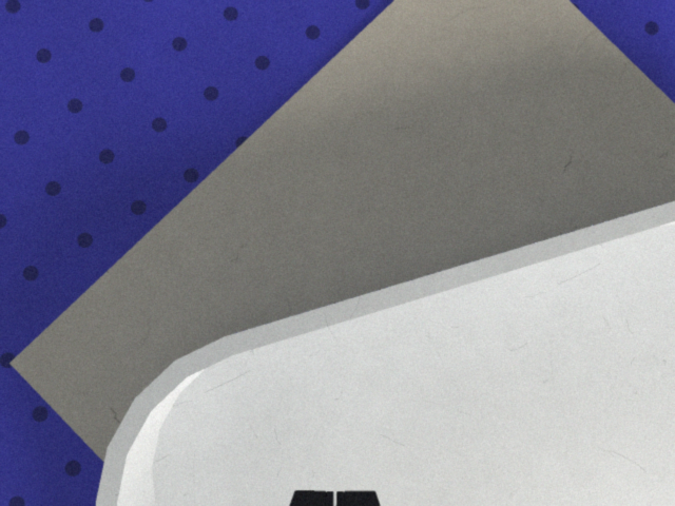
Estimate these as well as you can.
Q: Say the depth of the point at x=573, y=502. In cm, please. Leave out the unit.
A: 27.8
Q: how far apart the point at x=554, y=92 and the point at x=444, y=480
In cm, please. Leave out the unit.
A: 18.4
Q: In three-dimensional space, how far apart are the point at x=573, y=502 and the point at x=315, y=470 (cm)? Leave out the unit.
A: 11.4
